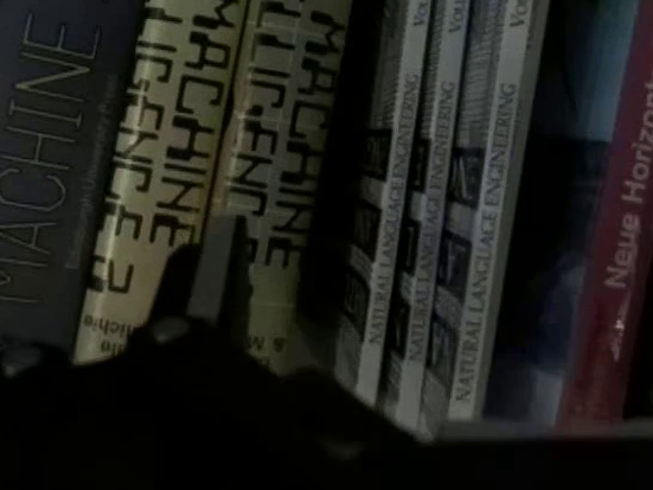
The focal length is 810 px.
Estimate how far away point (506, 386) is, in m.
0.205
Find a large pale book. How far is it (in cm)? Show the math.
Position in the image: (168, 137)
Edge pixels: (142, 31), (238, 50)
Apparent size = sqrt((238 - 142)^2 + (50 - 31)^2) = 98 px
True size ≈ 2.7 cm
Distance = focal length * true size / apparent size = 810 * 2.7 / 98 = 22.3 cm
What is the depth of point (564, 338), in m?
0.192
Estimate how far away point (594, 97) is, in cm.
19.9
